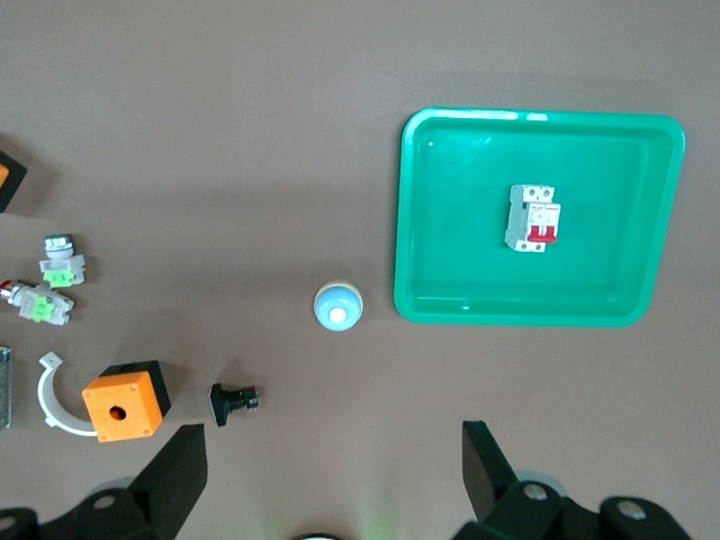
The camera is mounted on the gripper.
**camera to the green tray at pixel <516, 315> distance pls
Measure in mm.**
~569 millimeters

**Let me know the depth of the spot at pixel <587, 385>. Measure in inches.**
~24.7 inches

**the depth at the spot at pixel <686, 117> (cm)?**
~52.5 centimeters

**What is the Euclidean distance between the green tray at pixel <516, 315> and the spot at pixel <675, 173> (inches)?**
~9.9 inches

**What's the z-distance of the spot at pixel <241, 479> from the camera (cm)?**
~66.6 centimeters

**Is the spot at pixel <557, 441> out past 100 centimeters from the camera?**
no

